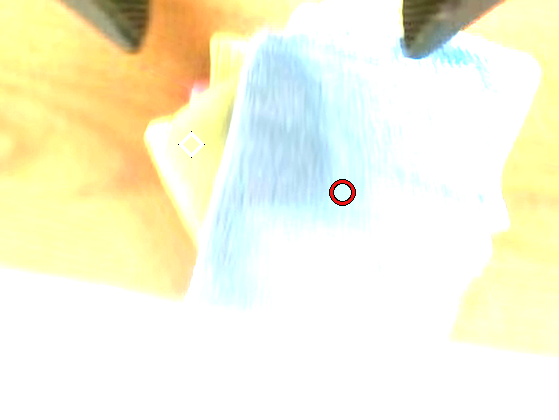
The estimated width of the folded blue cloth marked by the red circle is 4.5 inches.
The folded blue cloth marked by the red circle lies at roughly 7.9 inches from the camera.
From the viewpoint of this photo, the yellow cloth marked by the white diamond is 8.7 inches away.
